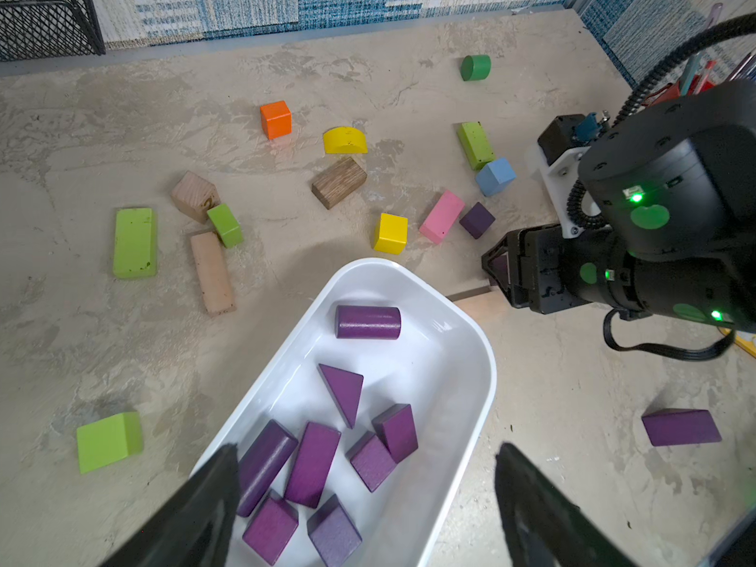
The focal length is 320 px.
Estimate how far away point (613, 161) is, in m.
0.165
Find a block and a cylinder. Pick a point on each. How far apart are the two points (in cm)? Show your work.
Block: at (108, 440), depth ≈ 22.8 cm
Cylinder: at (363, 322), depth ≈ 29.2 cm
Gap across the image ≈ 19.3 cm
Depth gap = 29.2 − 22.8 = 6.4 cm
Straight-line distance = √(gap across the image² + depth gap²) = √(19.3² + 6.4²) = 20.3 cm
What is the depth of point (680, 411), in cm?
33.9
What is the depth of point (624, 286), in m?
0.220
